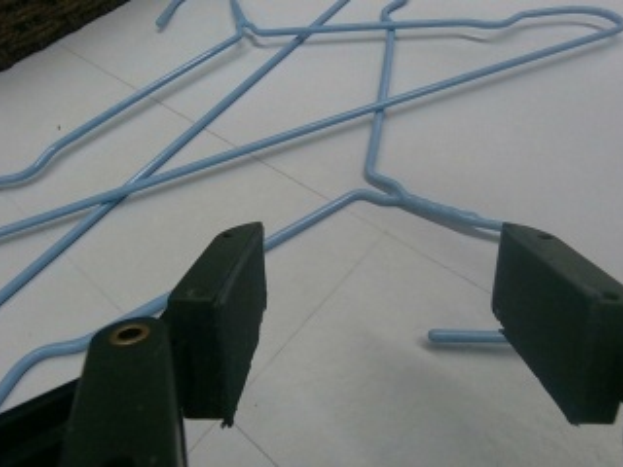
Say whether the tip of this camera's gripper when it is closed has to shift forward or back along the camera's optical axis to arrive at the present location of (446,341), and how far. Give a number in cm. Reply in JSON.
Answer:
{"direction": "forward", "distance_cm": 3.2}

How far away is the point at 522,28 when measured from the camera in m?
0.249

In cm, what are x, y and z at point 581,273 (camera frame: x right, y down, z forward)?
(4.8, 0.7, 7.2)

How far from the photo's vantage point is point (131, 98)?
252 mm

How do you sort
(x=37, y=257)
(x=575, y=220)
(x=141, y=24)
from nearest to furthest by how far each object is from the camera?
(x=575, y=220) → (x=37, y=257) → (x=141, y=24)

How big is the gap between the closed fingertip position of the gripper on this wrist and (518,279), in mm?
37

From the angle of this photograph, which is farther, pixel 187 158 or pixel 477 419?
pixel 187 158

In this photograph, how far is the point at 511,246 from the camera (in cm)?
9.0

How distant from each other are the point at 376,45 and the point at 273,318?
0.185m

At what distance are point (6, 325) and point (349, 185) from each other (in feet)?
0.501

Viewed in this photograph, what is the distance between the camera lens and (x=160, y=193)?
0.688 ft

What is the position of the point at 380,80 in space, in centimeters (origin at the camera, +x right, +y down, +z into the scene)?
(3.9, -8.6, 23.5)

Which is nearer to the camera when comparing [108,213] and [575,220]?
[575,220]

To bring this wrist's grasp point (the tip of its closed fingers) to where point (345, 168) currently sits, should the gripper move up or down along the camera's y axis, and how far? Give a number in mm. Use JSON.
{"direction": "up", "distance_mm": 38}

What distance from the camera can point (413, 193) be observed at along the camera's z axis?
18.7 centimetres

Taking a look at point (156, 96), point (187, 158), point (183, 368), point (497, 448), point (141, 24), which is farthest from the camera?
point (141, 24)

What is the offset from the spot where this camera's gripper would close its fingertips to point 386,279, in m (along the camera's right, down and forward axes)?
(0.013, 0.012, 0.053)

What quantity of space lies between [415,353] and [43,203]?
19.1cm

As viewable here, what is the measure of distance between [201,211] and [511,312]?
0.480 ft

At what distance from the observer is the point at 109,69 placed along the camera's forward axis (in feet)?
0.923

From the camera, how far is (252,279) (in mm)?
89

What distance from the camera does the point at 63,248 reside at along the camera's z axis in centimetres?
19.7

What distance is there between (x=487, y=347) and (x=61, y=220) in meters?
0.197

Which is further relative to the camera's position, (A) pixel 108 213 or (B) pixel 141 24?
(B) pixel 141 24

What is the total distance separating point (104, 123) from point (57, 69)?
0.254ft

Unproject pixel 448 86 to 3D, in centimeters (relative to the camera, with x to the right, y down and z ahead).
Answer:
(7.5, -8.0, 22.6)

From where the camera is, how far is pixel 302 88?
243 millimetres
